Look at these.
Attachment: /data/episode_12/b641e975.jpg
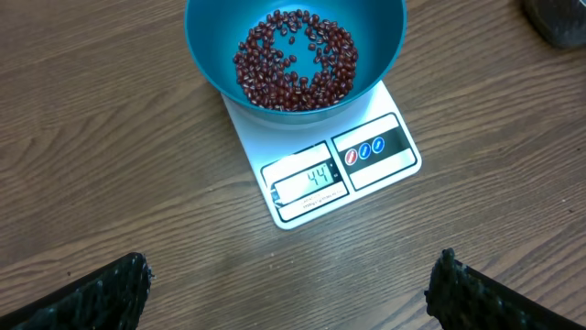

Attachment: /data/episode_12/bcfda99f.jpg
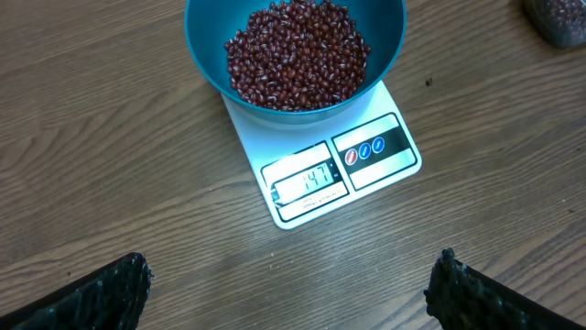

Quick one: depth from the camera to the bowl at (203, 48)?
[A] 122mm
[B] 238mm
[B] 238mm
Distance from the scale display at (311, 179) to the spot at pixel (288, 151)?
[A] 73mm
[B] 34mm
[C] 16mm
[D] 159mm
[B] 34mm
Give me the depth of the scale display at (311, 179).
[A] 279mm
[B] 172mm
[A] 279mm
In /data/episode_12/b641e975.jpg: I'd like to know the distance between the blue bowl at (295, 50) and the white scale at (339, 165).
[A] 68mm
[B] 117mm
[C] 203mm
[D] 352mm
[B] 117mm
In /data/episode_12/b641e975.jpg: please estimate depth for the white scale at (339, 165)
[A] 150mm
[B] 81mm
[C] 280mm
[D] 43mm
[C] 280mm
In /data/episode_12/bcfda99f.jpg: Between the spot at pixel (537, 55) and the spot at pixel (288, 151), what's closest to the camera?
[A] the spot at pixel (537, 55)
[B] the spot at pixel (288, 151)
[B] the spot at pixel (288, 151)
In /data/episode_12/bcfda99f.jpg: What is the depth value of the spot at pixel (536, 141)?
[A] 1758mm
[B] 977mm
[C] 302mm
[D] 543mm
[C] 302mm
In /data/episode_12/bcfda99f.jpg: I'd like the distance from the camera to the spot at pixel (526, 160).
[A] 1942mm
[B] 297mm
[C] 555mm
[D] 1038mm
[B] 297mm
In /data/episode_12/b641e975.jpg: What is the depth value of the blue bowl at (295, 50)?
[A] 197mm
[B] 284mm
[B] 284mm
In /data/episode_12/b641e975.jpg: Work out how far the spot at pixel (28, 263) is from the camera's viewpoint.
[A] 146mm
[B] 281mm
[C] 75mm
[B] 281mm
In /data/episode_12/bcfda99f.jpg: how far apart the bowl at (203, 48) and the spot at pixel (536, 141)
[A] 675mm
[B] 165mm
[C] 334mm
[C] 334mm
